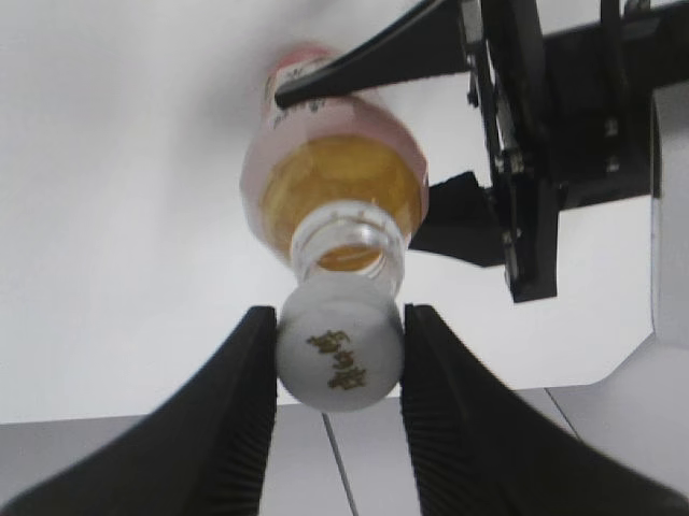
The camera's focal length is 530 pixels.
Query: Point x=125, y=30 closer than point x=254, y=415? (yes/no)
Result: No.
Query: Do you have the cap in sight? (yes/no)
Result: Yes.
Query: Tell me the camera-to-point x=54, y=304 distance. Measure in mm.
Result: 352 mm.
